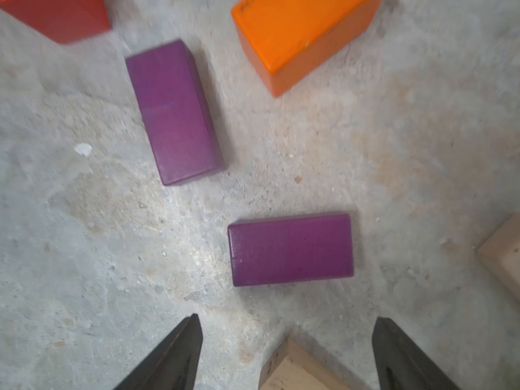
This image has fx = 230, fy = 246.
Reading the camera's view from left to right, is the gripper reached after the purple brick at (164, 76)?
yes
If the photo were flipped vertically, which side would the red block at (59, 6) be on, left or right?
left
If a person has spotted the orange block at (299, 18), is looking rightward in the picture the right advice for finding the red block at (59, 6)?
no
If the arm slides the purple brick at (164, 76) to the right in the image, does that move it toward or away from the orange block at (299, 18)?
toward
